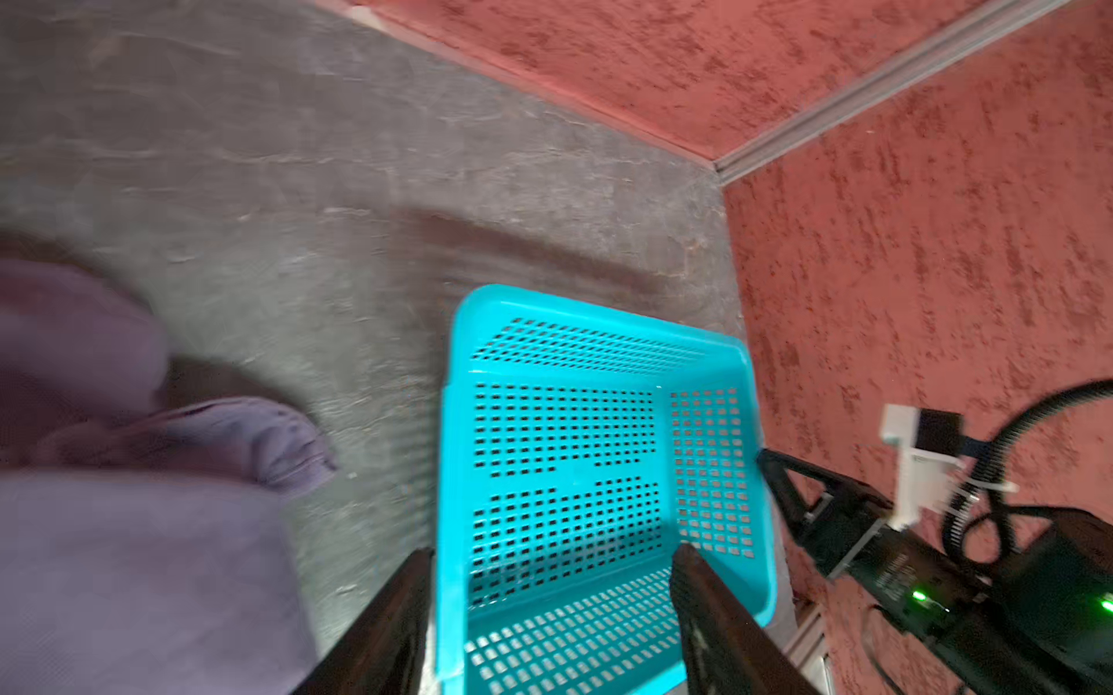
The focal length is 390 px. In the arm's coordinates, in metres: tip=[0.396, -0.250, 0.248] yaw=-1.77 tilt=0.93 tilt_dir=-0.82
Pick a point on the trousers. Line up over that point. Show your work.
Trousers: at (120, 541)
Going straight down, the gripper lands at: (350, 489)
Gap right in the image ~ -0.095 m
Gap up in the image ~ -0.004 m
Image right, in the arm's axes = (cos(yaw), sin(yaw)) = (cos(-1.77), sin(-1.77)) = (-0.198, -0.980)
Image up, in the arm's axes = (-sin(yaw), cos(yaw)) = (0.980, -0.198)
Move = gap right * image right + gap up * image up = -0.095 * (-0.198, -0.980) + (-0.004) * (0.980, -0.198) = (0.015, 0.094) m
Goal = tip + move = (0.396, -0.250) + (0.015, 0.094) = (0.411, -0.156) m
Length of the move = sqrt(0.015**2 + 0.094**2) = 0.095 m
Lined up before moving (within 0.02 m)? 0.095 >= 0.02, so no
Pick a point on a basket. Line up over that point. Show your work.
Basket: at (449, 457)
Going straight down, the gripper lands at: (350, 489)
Gap right in the image ~ 0.027 m
Gap up in the image ~ 0.022 m
Image right, in the arm's axes = (cos(yaw), sin(yaw)) = (cos(-1.77), sin(-1.77)) = (-0.198, -0.980)
Image up, in the arm's axes = (-sin(yaw), cos(yaw)) = (0.980, -0.198)
Move = gap right * image right + gap up * image up = 0.027 * (-0.198, -0.980) + 0.022 * (0.980, -0.198) = (0.016, -0.031) m
Goal = tip + move = (0.396, -0.250) + (0.016, -0.031) = (0.412, -0.281) m
Length of the move = sqrt(0.016**2 + (-0.031)**2) = 0.035 m
Lined up before moving (within 0.02 m)? 0.035 >= 0.02, so no
